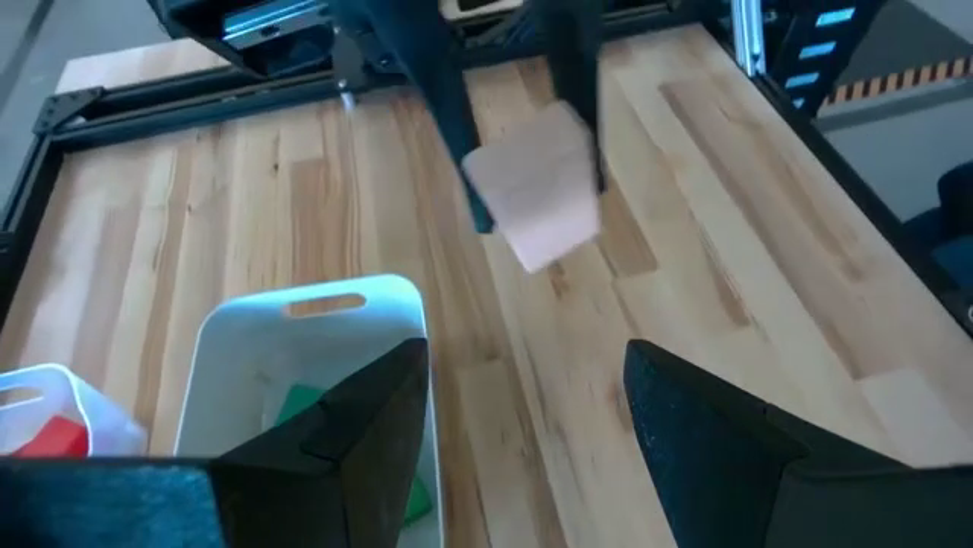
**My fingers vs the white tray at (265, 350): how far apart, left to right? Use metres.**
Left 0.173 m

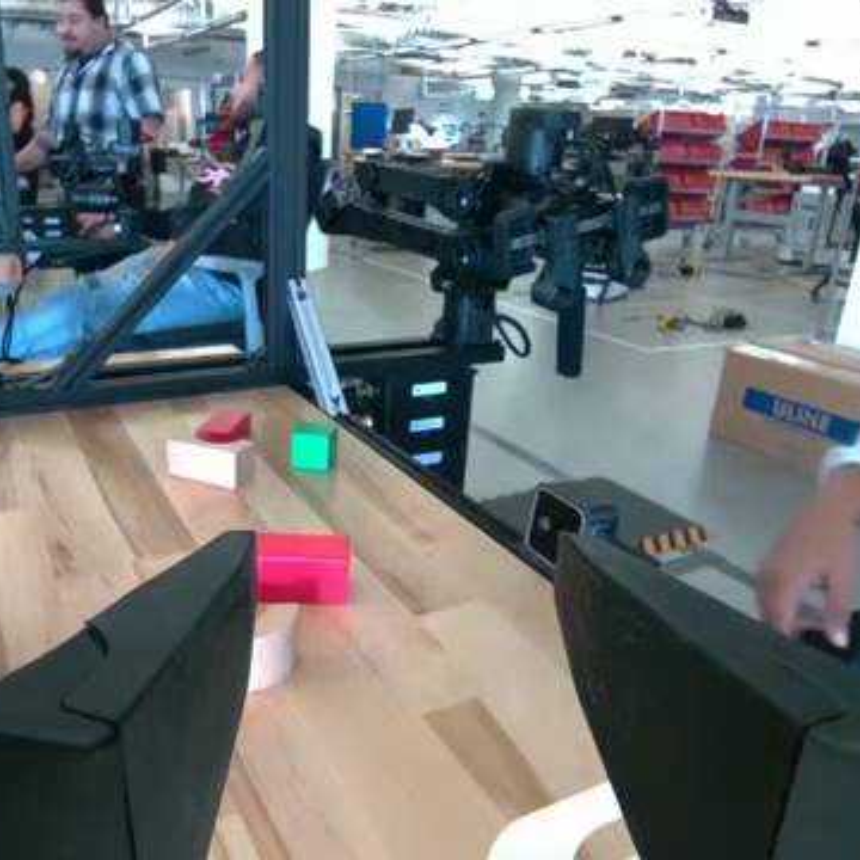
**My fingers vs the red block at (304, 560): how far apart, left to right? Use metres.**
Left 0.037 m

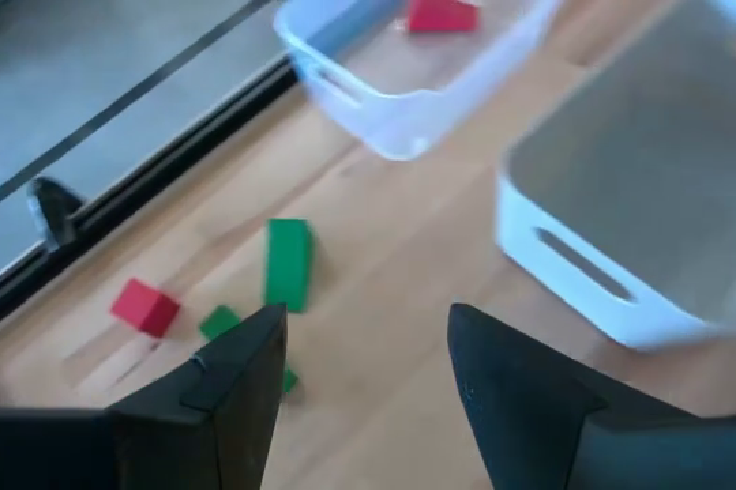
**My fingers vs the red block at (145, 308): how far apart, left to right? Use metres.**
Left 0.142 m

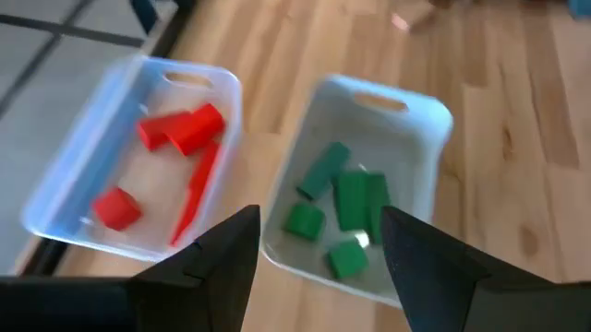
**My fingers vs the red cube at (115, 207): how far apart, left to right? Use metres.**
Left 0.192 m

